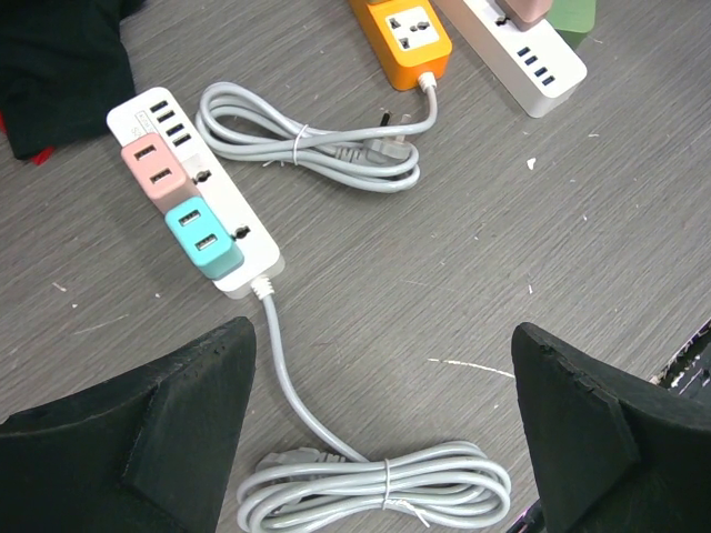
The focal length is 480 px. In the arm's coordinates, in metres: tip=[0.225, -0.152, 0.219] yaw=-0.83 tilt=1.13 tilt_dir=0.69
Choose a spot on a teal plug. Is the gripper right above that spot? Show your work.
Teal plug: at (211, 249)
Going straight down, the gripper lands at: (357, 366)
Error right in the image ~ -0.088 m
Error up in the image ~ 0.061 m
Image right, in the arm's axes = (cos(yaw), sin(yaw)) = (cos(-0.83), sin(-0.83)) = (0.675, -0.738)
Image up, in the arm's axes = (-sin(yaw), cos(yaw)) = (0.738, 0.675)
Move = error right * image right + error up * image up = -0.088 * (0.675, -0.738) + 0.061 * (0.738, 0.675) = (-0.014, 0.106) m
New position = tip + move = (0.225, -0.152) + (-0.014, 0.106) = (0.211, -0.046) m
Length of the move = sqrt((-0.014)**2 + 0.106**2) = 0.107 m
Lined up (within 0.02 m)? 0.107 >= 0.02, so no
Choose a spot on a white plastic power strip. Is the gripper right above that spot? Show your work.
White plastic power strip: at (132, 121)
Going straight down, the gripper lands at: (357, 366)
Error right in the image ~ -0.161 m
Error up in the image ~ 0.165 m
Image right, in the arm's axes = (cos(yaw), sin(yaw)) = (cos(-0.83), sin(-0.83)) = (0.675, -0.738)
Image up, in the arm's axes = (-sin(yaw), cos(yaw)) = (0.738, 0.675)
Move = error right * image right + error up * image up = -0.161 * (0.675, -0.738) + 0.165 * (0.738, 0.675) = (0.013, 0.230) m
New position = tip + move = (0.225, -0.152) + (0.013, 0.230) = (0.238, 0.078) m
Length of the move = sqrt(0.013**2 + 0.230**2) = 0.230 m
Lined up (within 0.02 m)? 0.230 >= 0.02, so no
